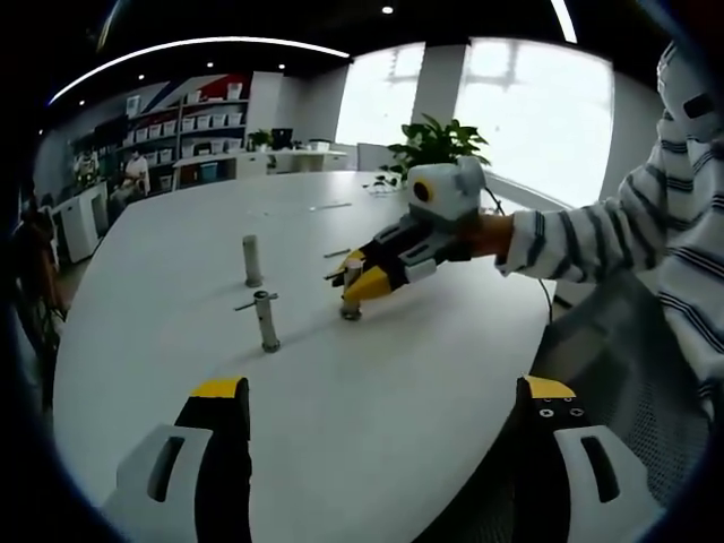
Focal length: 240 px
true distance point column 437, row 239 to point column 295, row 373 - 7.6 in
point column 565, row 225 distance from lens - 9.0 in
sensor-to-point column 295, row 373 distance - 7.5 in
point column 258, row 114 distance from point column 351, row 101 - 82.5 in
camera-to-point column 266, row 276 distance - 12.1 in
